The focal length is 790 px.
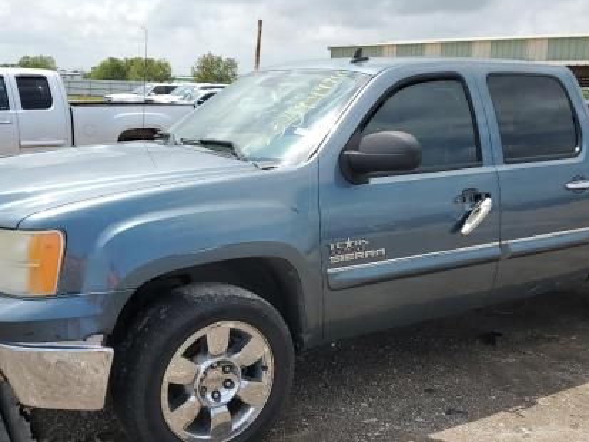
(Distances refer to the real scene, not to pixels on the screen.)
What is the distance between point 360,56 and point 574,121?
1.48 metres

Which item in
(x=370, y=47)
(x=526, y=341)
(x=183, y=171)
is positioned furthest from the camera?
(x=370, y=47)

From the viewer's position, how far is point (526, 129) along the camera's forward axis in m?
4.71

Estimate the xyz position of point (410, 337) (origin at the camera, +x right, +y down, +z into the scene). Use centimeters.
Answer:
(78, 79, 533)

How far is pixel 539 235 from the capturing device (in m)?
4.65

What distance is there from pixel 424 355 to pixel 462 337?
50 cm

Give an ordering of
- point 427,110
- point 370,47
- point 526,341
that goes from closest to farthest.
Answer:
point 427,110 → point 526,341 → point 370,47

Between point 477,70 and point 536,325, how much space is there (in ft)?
6.93

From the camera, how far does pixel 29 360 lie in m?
3.11

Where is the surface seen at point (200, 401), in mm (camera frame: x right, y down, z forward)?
(-410, 787, 3447)

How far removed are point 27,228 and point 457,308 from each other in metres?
2.41

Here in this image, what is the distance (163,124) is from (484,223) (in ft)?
29.4

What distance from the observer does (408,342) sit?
17.1 ft

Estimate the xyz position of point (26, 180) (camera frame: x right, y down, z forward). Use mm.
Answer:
(-1194, -179, 3609)

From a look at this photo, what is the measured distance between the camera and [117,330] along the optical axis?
11.5 feet

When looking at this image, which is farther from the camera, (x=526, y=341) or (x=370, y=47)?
(x=370, y=47)

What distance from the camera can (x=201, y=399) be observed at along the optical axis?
3.46 m

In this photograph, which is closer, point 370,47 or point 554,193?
point 554,193

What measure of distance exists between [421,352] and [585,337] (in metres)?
1.31

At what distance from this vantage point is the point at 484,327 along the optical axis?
5.60 m

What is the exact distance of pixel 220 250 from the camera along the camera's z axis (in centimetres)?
344

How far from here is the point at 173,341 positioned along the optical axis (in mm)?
3303

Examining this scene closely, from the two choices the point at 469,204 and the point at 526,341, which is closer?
the point at 469,204
